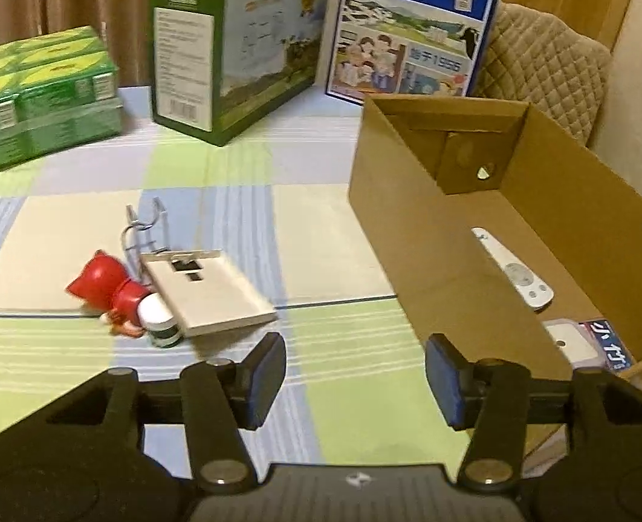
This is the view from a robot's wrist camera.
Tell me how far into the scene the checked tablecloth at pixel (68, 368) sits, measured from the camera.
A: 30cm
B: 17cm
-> A
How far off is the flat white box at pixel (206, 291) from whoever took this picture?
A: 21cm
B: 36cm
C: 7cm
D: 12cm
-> B
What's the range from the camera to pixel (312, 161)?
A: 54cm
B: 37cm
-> A
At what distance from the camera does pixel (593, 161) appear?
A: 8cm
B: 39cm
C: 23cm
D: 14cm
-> B
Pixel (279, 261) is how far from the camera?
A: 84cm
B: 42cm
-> B
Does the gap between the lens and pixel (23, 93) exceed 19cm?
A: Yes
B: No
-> A
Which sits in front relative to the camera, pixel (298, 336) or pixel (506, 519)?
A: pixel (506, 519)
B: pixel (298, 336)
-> A
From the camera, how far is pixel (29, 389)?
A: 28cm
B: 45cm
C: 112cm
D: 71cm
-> A
